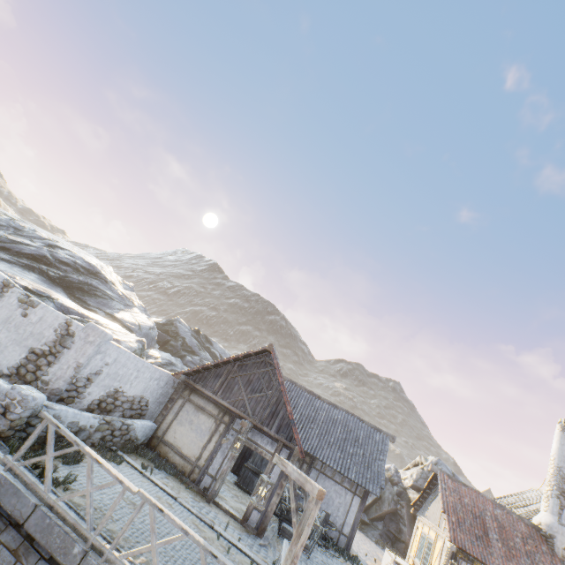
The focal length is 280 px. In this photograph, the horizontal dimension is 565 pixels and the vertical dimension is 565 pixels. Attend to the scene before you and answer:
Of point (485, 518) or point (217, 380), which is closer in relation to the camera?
point (217, 380)

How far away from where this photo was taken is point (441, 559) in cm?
1373

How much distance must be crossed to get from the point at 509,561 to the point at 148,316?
28150 millimetres

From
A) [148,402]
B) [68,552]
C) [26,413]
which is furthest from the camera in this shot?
[148,402]

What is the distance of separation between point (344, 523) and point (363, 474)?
2.41 metres

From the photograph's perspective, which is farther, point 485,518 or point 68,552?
point 485,518

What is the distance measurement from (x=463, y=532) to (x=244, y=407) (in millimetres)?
13070

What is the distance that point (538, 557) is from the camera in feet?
46.6

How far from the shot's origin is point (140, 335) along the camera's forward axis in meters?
21.5

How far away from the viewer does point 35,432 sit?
20.7 feet

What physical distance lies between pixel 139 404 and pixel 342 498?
1136 cm

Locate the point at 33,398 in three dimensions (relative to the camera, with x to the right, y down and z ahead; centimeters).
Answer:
(-620, 289, 704)

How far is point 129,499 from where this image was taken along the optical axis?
25.2ft

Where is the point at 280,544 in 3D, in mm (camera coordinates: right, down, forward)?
(-82, 9722, 10492)

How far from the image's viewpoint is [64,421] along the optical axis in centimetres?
807

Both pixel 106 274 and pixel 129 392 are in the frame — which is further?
pixel 106 274

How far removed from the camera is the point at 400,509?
21.3 meters

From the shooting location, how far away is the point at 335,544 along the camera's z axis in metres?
13.4

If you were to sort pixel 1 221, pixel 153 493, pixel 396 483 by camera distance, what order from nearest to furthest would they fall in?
pixel 153 493
pixel 1 221
pixel 396 483

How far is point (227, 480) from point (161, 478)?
510 centimetres

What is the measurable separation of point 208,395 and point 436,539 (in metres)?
14.3

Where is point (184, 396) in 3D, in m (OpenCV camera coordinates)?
(-4.26, 4.95, 12.23)

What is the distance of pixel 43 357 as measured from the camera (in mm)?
8375
